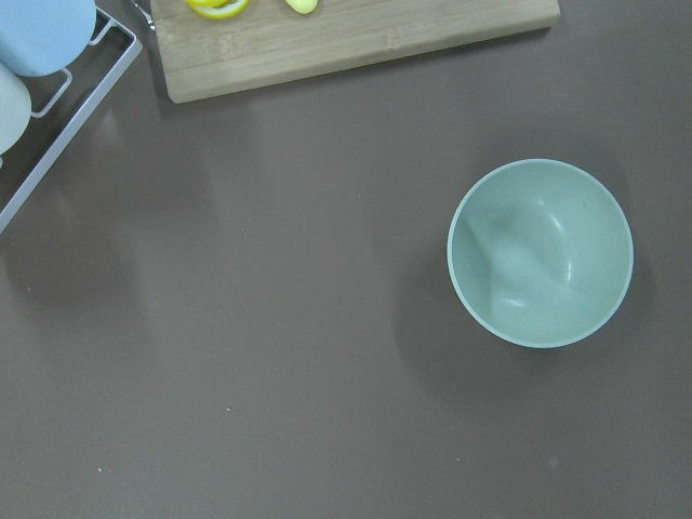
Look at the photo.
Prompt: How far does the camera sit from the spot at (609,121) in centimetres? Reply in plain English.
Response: Somewhere near 42.9 cm.

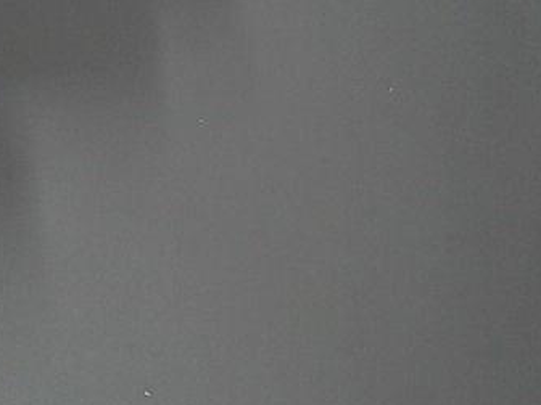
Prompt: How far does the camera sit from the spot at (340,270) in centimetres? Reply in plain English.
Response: Somewhere near 38.8 cm.

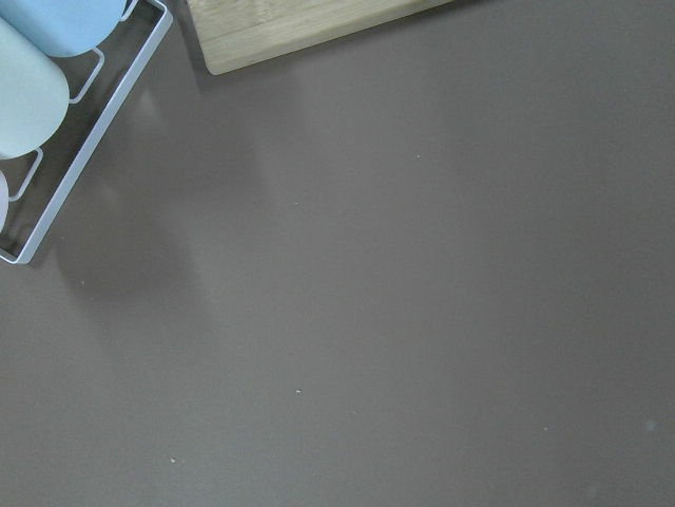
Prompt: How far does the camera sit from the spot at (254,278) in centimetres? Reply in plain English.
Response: Somewhere near 37.6 cm.

